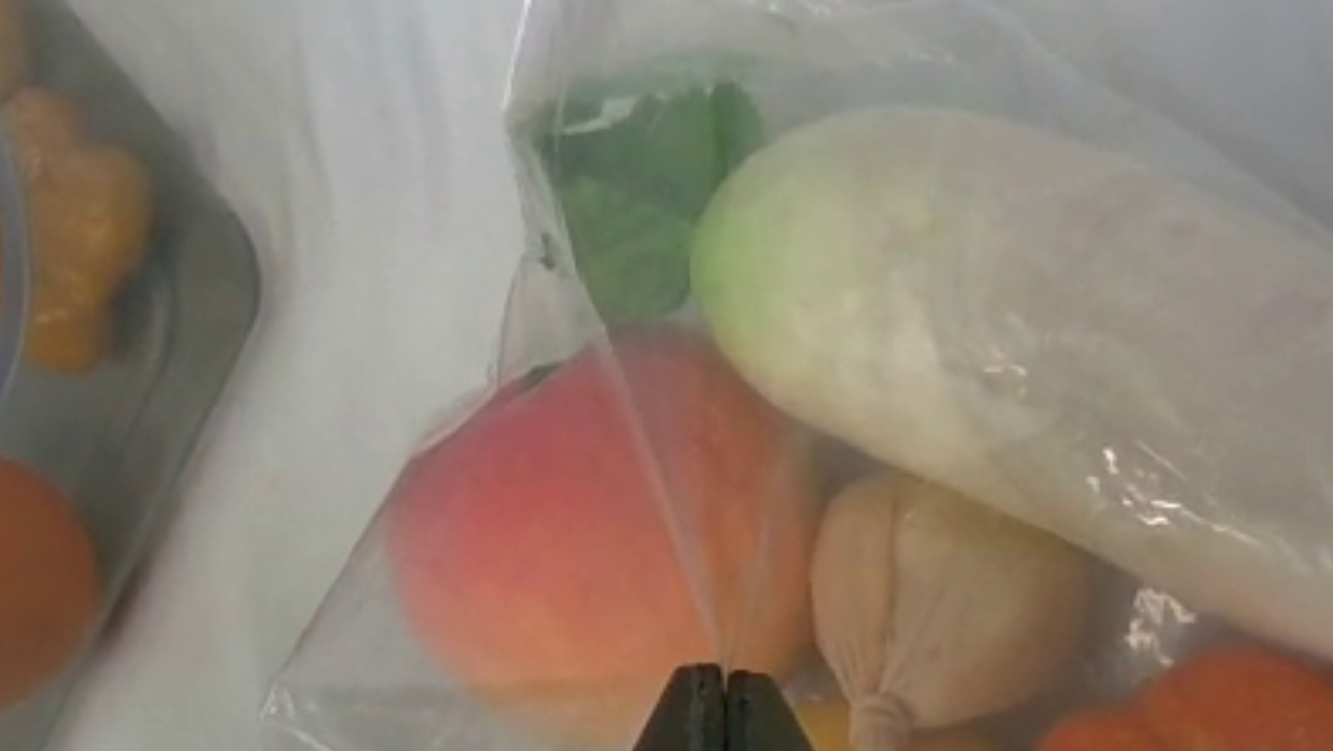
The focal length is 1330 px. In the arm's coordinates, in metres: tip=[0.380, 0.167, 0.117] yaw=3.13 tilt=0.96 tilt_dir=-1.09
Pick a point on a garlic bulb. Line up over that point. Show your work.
Garlic bulb: at (949, 600)
Where the gripper would land: (919, 644)
Gap right in the picture: about 0.003 m
Gap up in the picture: about 0.006 m
Picture right, in the arm's axes = (cos(yaw), sin(yaw)) = (cos(3.13), sin(3.13)) = (-1.000, 0.012)
Picture up, in the arm's axes = (-sin(yaw), cos(yaw)) = (-0.012, -1.000)
Move = gap right * picture right + gap up * picture up = 0.003 * (-1.000, 0.012) + 0.006 * (-0.012, -1.000) = (-0.003, -0.006) m
New position = tip + move = (0.380, 0.167) + (-0.003, -0.006) = (0.377, 0.161) m
Distance to move = sqrt((-0.003)^2 + (-0.006)^2) = 0.007 m
Lined up before moving (within 0.02 m)? 0.007 < 0.02, so yes
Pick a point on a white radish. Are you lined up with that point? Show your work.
White radish: at (1135, 377)
Where the gripper would land: (919, 644)
Gap right in the picture: about 0.028 m
Gap up in the picture: about 0.037 m
Picture right, in the arm's axes = (cos(yaw), sin(yaw)) = (cos(3.13), sin(3.13)) = (-1.000, 0.012)
Picture up, in the arm's axes = (-sin(yaw), cos(yaw)) = (-0.012, -1.000)
Move = gap right * picture right + gap up * picture up = 0.028 * (-1.000, 0.012) + 0.037 * (-0.012, -1.000) = (-0.028, -0.037) m
New position = tip + move = (0.380, 0.167) + (-0.028, -0.037) = (0.352, 0.130) m
Distance to move = sqrt((-0.028)^2 + (-0.037)^2) = 0.046 m
Lined up (within 0.02 m)? 0.046 >= 0.02, so no
